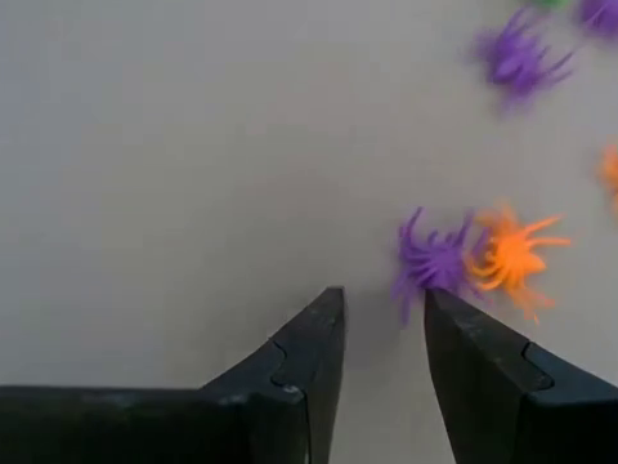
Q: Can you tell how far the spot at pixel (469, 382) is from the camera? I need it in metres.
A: I'd estimate 0.073 m.
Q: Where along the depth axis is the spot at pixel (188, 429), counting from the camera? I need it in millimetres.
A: About 36 mm from the camera.
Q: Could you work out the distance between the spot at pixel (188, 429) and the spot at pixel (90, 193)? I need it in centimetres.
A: It's about 7.7 cm.
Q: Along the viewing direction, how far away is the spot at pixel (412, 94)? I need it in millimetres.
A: That's 114 mm.
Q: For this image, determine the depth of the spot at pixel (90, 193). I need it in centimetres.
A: 9.8 cm or so.
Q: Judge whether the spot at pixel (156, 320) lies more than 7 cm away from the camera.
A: Yes.
